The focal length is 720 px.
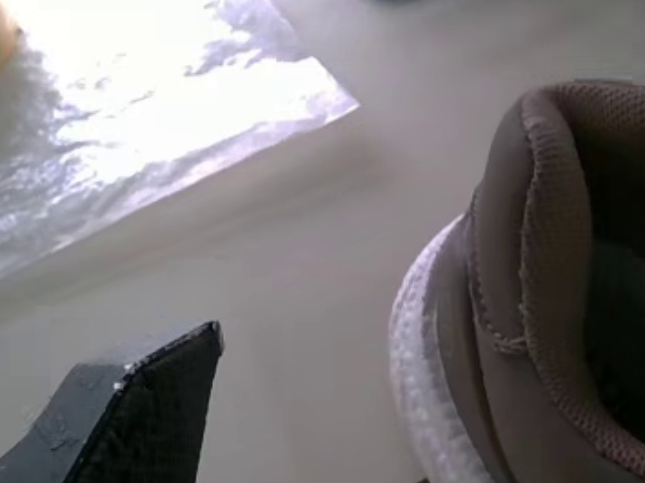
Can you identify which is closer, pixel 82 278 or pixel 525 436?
pixel 525 436

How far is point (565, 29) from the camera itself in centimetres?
28.2

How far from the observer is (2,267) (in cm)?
24.1

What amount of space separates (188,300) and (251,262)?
0.023 meters

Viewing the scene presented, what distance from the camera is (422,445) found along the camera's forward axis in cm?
17.3

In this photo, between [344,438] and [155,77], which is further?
[155,77]

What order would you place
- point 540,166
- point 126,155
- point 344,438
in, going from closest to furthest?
point 540,166 → point 344,438 → point 126,155

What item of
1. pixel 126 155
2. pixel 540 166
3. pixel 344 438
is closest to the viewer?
pixel 540 166

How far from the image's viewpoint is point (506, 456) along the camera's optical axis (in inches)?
5.30

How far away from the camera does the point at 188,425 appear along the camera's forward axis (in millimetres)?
88

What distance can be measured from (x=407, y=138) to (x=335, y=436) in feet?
0.370

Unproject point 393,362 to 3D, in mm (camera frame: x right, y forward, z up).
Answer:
(19, 193, -33)

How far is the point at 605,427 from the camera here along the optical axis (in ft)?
0.363

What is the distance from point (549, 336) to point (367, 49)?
0.190 m

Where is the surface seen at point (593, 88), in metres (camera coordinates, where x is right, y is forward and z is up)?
(0.051, 0.132, 0.029)

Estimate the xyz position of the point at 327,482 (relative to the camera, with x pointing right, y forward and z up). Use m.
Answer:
(0.001, 0.184, -0.062)

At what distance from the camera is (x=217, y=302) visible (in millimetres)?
225

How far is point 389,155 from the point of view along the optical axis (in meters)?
0.252

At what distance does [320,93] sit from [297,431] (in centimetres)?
13.2

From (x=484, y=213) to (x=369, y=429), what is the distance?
0.080m

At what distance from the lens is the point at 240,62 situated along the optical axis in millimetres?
289

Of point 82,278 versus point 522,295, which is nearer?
point 522,295

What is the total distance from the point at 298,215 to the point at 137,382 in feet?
0.545
